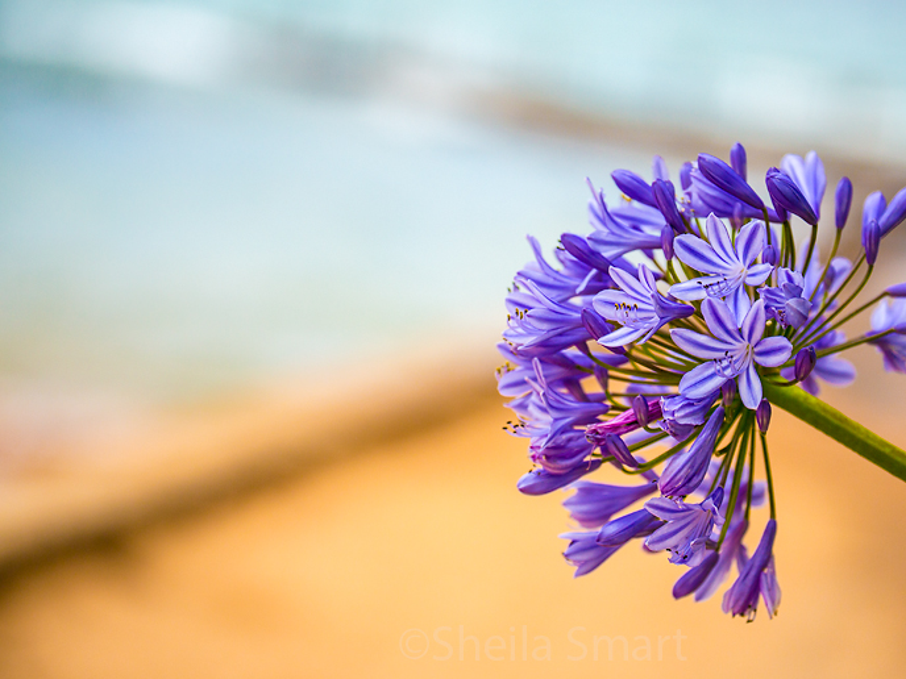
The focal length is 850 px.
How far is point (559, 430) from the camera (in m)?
0.280
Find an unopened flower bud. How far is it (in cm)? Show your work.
Position in the image: (728, 180)
Edges: (699, 157), (763, 208)
Apparent size = sqrt((763 - 699)^2 + (208 - 157)^2) = 82 px
Real size ≈ 2.7 cm
Distance from the camera = focal length * real size / apparent size = 850 * 2.7 / 82 = 28.0 cm
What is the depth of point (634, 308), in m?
0.269
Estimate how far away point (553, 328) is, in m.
0.279
